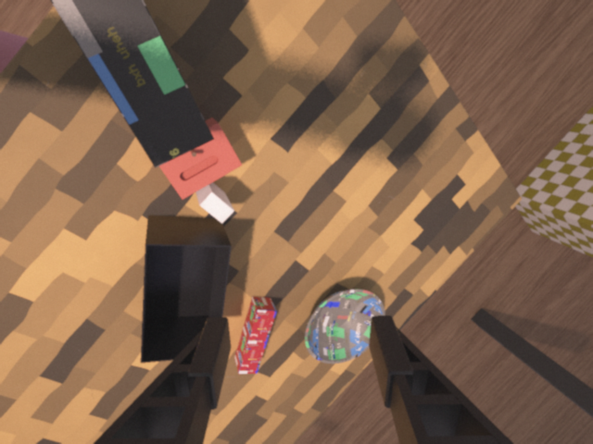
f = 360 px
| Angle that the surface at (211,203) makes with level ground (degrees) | 1 degree |
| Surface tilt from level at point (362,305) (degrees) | 42 degrees |
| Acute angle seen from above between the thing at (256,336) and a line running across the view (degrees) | 72 degrees |
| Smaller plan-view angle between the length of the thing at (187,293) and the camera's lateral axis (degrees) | 80 degrees |
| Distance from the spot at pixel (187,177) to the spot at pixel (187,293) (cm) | 19 cm |
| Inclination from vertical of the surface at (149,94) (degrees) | 90 degrees |
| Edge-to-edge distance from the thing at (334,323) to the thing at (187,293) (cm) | 14 cm |
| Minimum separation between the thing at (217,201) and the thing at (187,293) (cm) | 2 cm |
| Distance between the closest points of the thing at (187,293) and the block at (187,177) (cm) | 4 cm |
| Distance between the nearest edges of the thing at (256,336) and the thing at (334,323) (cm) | 5 cm |
